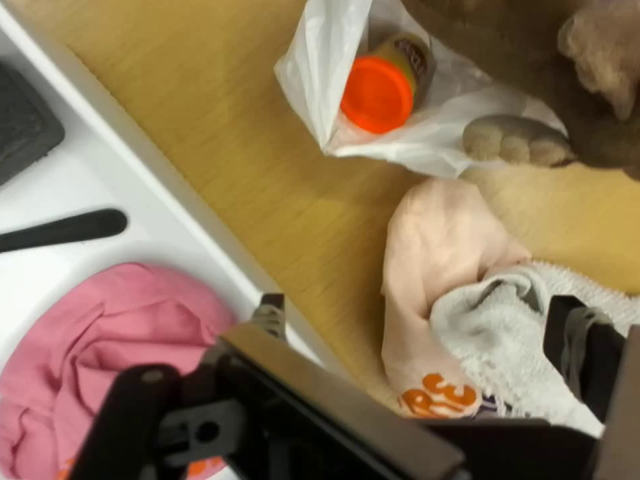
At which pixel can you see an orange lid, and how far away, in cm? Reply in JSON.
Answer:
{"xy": [380, 94], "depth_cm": 30.0}

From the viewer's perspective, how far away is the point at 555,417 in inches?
14.03

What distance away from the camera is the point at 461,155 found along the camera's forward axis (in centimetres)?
28.0

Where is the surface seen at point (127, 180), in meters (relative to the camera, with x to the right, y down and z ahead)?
(-0.128, -0.040, 0.328)

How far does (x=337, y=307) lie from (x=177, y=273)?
0.411ft

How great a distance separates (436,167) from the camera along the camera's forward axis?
11.75 inches

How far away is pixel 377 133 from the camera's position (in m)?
0.315

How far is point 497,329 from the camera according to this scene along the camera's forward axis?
0.335 m

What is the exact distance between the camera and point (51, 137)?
29.8 centimetres

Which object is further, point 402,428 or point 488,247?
point 488,247

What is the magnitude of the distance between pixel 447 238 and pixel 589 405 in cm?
20.9

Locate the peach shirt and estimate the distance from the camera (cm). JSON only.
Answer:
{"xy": [430, 241], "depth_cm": 34.0}

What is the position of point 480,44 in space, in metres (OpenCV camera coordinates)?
(0.081, -0.099, 0.247)

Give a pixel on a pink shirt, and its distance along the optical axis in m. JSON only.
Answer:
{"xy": [117, 340], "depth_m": 0.330}

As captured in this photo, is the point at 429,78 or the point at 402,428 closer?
the point at 402,428

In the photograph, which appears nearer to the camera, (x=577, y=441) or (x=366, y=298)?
(x=577, y=441)

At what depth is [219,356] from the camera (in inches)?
4.59

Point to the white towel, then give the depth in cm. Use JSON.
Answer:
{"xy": [510, 327], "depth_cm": 33.7}

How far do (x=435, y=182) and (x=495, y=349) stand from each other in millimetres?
121

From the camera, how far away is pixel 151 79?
1.068 feet

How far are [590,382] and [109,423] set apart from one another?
123 millimetres

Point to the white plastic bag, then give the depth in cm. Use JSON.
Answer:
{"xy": [323, 67], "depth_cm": 28.0}

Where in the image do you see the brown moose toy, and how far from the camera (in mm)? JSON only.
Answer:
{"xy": [537, 61], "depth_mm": 234}
